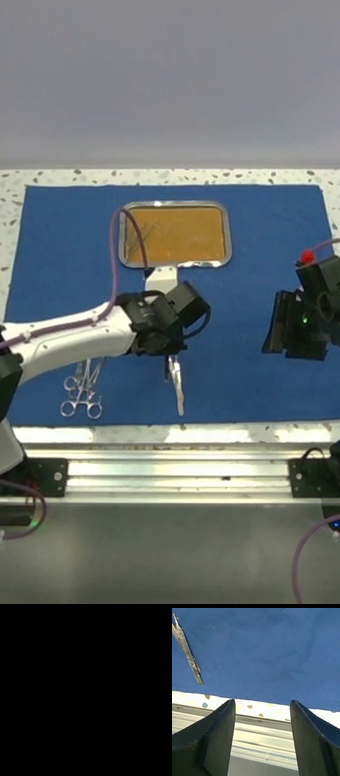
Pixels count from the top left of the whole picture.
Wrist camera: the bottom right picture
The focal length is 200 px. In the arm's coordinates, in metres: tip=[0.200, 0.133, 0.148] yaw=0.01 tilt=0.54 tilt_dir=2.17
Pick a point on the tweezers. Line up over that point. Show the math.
Tweezers: at (181, 642)
Going straight down, the gripper lands at: (295, 653)
Offset right in the picture ≈ -0.180 m
Offset up in the picture ≈ 0.005 m
Picture right, in the arm's axes = (cos(yaw), sin(yaw)) = (cos(0.01), sin(0.01)) = (1.000, 0.010)
Picture up, in the arm's axes = (-sin(yaw), cos(yaw)) = (-0.010, 1.000)
Move = offset right × picture right + offset up × picture up = -0.180 × (1.000, 0.010) + 0.005 × (-0.010, 1.000) = (-0.180, 0.003) m
Goal = tip + move = (0.200, 0.133) + (-0.180, 0.003) = (0.020, 0.136) m
Length of the move = √((-0.180)² + 0.003²) = 0.180 m
Lined up before moving (within 0.02 m)? 0.180 ≥ 0.02, so no
